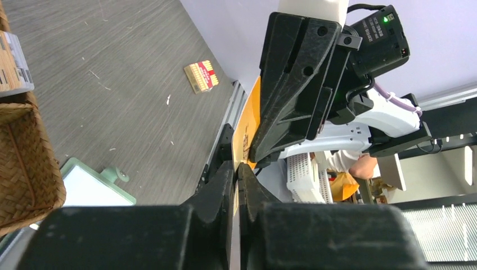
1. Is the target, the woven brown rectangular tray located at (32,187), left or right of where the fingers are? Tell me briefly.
Left, no doubt.
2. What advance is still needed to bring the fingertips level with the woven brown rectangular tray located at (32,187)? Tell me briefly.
Something like 4.0 cm.
